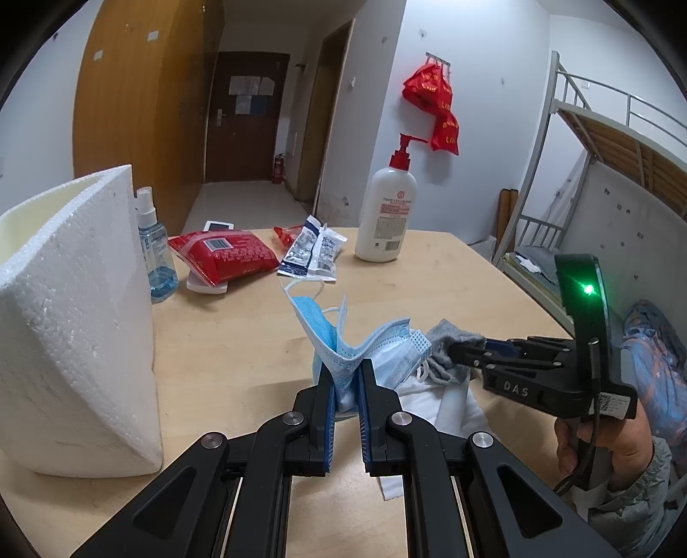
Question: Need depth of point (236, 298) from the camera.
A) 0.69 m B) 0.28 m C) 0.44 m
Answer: B) 0.28 m

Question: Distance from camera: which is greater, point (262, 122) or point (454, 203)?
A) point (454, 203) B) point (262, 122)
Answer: B) point (262, 122)

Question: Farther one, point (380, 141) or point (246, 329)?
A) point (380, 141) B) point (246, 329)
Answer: A) point (380, 141)

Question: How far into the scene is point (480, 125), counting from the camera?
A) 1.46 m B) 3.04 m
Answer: A) 1.46 m

